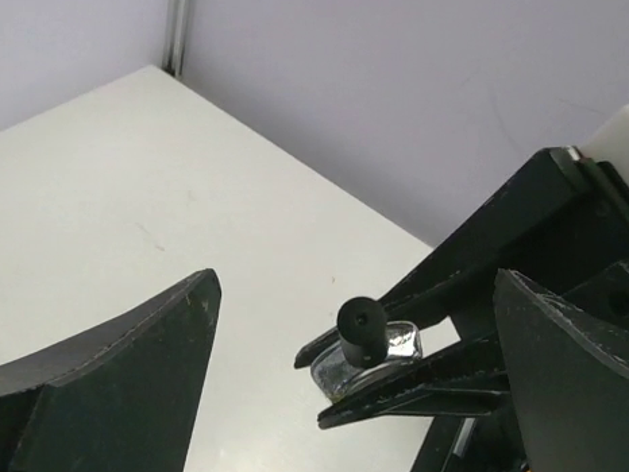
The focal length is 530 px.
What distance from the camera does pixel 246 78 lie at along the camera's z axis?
0.932 metres

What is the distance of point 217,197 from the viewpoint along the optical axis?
798 millimetres

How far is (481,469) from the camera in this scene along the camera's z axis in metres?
0.613

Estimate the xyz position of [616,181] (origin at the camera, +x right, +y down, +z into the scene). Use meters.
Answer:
(0.104, -0.019, 0.173)

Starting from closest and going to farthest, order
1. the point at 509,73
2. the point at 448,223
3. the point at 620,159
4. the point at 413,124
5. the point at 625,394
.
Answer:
1. the point at 625,394
2. the point at 620,159
3. the point at 509,73
4. the point at 413,124
5. the point at 448,223

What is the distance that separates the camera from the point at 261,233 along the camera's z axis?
30.58 inches

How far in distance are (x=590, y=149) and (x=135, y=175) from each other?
2.284 ft

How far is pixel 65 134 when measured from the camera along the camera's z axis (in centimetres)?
79.2

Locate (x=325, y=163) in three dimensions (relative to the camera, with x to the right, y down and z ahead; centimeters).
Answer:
(2.2, -12.9, 94.3)

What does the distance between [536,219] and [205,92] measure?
2.973 ft

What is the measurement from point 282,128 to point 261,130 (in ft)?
0.161

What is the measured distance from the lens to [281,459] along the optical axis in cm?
58.3

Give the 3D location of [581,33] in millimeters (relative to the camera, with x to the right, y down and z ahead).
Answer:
(330, -252, 618)

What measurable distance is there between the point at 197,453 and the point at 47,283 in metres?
0.263

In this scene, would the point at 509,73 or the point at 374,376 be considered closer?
the point at 374,376

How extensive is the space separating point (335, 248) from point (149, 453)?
0.695 meters

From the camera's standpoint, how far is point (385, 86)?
0.799 meters

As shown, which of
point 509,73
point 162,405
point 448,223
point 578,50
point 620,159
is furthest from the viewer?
point 448,223

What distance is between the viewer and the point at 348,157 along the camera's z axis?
909 millimetres

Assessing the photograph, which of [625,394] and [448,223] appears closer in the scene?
[625,394]

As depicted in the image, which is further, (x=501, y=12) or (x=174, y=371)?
(x=501, y=12)

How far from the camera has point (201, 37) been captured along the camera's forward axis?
931 mm

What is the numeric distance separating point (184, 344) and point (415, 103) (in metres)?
0.725
